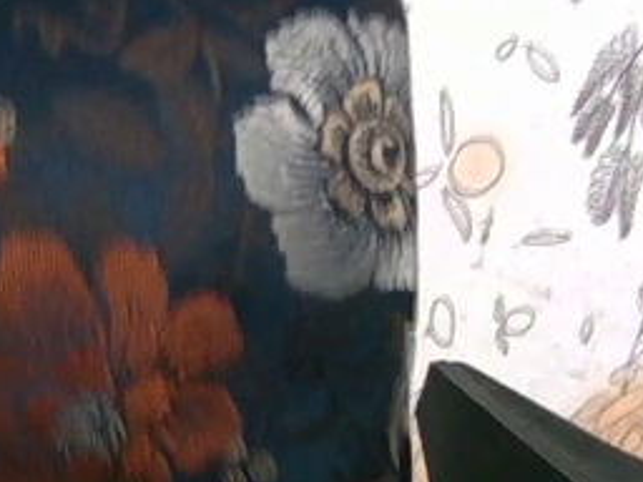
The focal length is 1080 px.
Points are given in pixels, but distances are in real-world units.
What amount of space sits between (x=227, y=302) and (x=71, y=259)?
0.050ft

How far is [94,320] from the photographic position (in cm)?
9.9

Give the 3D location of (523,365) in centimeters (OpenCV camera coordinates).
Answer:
(3.3, 2.1, 18.9)

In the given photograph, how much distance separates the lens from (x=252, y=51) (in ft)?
0.34

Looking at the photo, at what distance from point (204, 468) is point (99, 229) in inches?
1.02

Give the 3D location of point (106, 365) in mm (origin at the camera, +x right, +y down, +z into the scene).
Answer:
(-20, 12, 100)

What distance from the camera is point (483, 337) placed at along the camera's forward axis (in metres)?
0.18

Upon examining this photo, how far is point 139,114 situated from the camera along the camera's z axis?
0.323ft

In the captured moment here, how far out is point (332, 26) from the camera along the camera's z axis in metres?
0.11

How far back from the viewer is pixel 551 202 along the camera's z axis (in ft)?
0.60

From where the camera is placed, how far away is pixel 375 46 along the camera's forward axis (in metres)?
0.11

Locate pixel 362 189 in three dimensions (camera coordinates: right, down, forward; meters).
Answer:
(0.003, -0.005, 0.107)

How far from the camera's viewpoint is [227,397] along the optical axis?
104mm

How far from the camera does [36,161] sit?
0.10 meters
